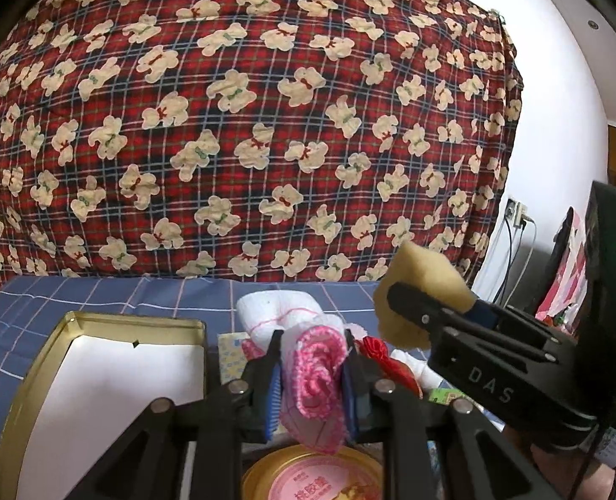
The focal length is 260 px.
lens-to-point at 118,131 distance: 0.29 metres
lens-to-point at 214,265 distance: 0.45 metres
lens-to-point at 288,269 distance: 0.51 metres
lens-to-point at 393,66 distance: 0.39 metres
